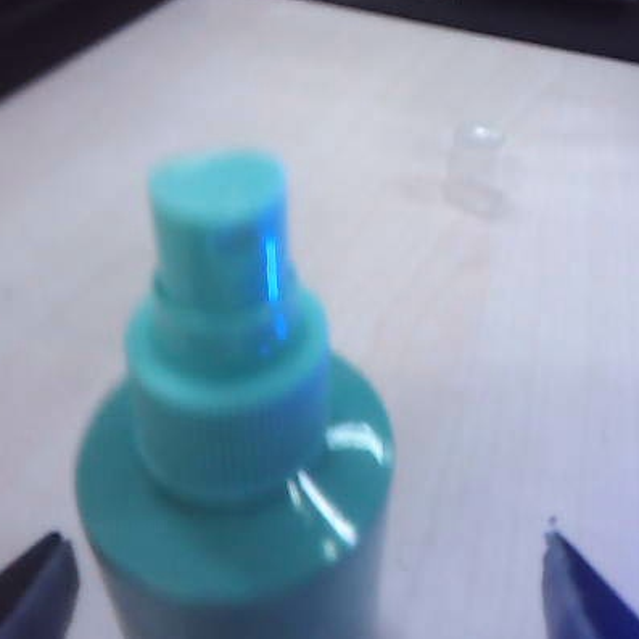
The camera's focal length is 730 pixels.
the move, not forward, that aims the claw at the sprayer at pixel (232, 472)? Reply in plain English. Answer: To point right at the sprayer at pixel (232, 472), I need to shift 8 millimetres left and 15 millimetres up.
